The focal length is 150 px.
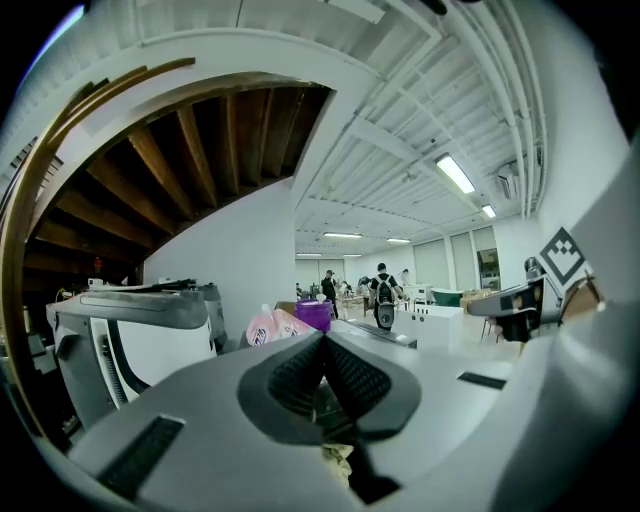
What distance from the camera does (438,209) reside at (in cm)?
291.5

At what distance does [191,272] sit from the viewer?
1.256 m

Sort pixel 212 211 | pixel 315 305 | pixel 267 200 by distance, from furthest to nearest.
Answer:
pixel 267 200 → pixel 212 211 → pixel 315 305

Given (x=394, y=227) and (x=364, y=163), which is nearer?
(x=364, y=163)

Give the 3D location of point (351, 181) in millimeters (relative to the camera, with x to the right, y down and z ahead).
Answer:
(500, -1188, 2172)

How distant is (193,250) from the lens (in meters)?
1.286

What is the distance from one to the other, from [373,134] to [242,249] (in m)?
1.781

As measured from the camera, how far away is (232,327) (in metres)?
1.380

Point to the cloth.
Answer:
(338,462)

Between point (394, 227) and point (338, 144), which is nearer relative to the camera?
point (338, 144)

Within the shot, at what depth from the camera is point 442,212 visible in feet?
10.005

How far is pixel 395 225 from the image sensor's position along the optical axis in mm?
3922

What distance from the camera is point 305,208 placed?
9.444 ft

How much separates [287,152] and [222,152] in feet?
2.632

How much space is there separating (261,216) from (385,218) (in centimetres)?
295.0

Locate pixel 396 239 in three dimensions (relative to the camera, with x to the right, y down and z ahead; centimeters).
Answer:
(261.9, -61.0, 476.1)

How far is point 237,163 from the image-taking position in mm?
1171

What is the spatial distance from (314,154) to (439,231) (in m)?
4.918
